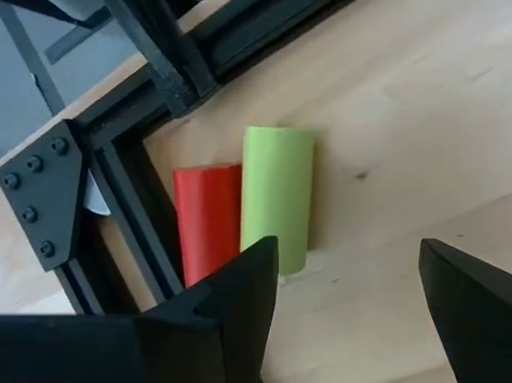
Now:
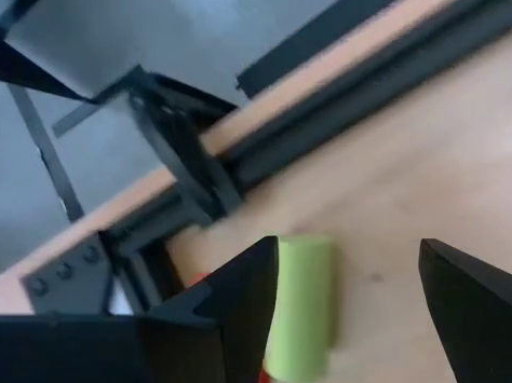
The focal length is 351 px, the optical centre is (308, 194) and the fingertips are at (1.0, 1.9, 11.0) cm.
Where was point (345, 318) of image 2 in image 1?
[325, 218]
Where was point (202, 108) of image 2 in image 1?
out of view
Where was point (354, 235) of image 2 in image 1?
[340, 128]
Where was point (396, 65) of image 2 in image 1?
out of view
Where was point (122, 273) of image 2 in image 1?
[95, 165]
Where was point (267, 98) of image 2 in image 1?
out of view
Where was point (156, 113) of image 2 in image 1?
out of view
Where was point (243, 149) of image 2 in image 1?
[219, 23]
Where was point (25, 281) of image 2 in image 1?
out of view
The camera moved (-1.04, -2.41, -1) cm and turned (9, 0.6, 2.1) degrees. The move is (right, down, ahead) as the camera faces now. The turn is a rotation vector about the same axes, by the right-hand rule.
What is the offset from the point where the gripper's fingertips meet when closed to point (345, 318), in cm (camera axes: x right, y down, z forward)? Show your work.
In image 1: (325, 218)
Lens distortion: small
With the camera's turn undone = (325, 218) rotated by (-9, -0.6, -2.1) degrees = (324, 274)
Disparity in y = 274 - 318 = -44 px
Pixels from centre = 274 - 194 = 80 px
Depth = (focal length × move down - pixels from centre × move ahead) / disparity = (351 × (-2.41) - 80 × (-1)) / (-44) = (-845.91 - (-80)) / (-44) = -765.91 / (-44) = 17.4 cm
Right of the camera = (x - centre x) × depth / focal length = (345 - 308) × 17.4 / 351 = 1.8 cm
Down from the camera = (y - centre y) × depth / focal length = (318 - 194) × 17.4 / 351 = 6.1 cm
From the fingertips = (right, down, depth) - fingertips = (1.8, 6.1, 17.4) - (1.0, 1.9, 11.0) = (0.8, 4.2, 6.4) cm
Would the fingertips close on that exact spot? no
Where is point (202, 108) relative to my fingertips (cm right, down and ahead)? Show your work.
In image 1: out of view, so can't triangulate
Depth by eye ≈ 17.4 cm
Right of the camera = (x - centre x) × depth / focal length = (202 - 308) × 17.4 / 351 = -5.3 cm
Down from the camera = (y - centre y) × depth / focal length = (108 - 194) × 17.4 / 351 = -4.3 cm
From the fingertips = (right, down, depth) - fingertips = (-5.3, -4.3, 17.4) - (1.0, 1.9, 11.0) = (-6.3, -6.2, 6.4) cm
Would the fingertips close on that exact spot? no
